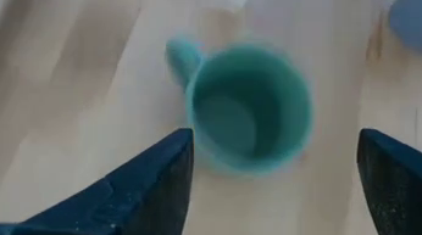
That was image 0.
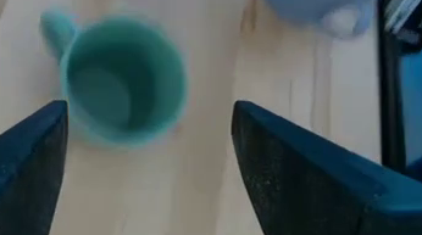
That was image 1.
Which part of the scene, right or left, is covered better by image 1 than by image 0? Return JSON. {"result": "right"}
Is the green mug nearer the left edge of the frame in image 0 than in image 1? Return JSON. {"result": "no"}
